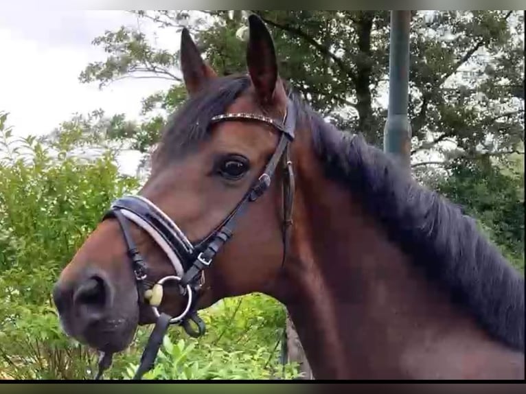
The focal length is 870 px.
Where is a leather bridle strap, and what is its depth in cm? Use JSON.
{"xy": [235, 214], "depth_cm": 156.2}
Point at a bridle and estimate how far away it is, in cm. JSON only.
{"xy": [198, 250], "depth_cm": 155.7}
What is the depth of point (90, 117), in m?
2.19
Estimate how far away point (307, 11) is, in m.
2.15
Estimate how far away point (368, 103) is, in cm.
214.6
